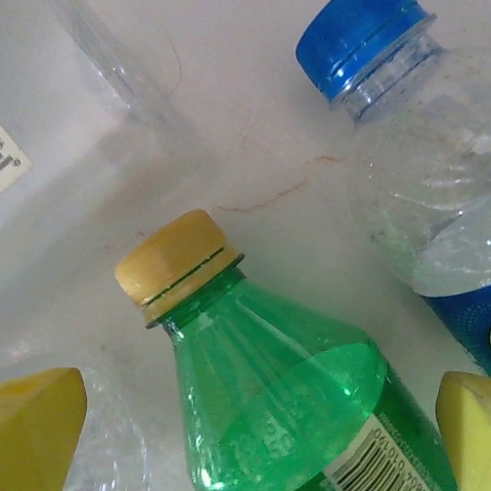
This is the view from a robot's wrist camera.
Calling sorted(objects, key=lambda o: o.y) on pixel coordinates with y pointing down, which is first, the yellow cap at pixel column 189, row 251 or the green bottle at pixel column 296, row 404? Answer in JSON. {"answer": "the yellow cap"}
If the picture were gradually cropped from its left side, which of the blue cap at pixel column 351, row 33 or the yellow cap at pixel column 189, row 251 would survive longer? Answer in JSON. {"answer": "the blue cap"}
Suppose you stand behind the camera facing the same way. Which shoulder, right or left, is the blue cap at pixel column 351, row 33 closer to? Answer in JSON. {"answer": "right"}
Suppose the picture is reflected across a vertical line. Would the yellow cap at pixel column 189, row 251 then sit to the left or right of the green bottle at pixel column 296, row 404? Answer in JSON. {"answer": "right"}
